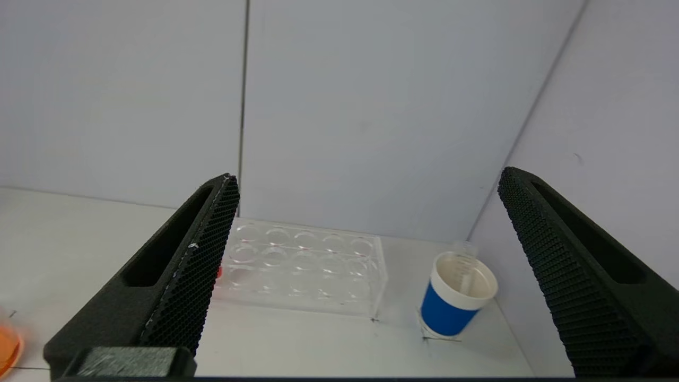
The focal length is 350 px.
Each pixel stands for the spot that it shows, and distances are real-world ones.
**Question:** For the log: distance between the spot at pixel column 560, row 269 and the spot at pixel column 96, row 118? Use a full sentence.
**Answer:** As the crow flies, the spot at pixel column 560, row 269 to the spot at pixel column 96, row 118 is 55.9cm.

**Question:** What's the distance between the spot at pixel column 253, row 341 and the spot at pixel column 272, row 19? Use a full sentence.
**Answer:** Between the spot at pixel column 253, row 341 and the spot at pixel column 272, row 19, the distance is 37.5cm.

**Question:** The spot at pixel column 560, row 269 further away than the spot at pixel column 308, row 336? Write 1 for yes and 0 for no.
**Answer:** 0

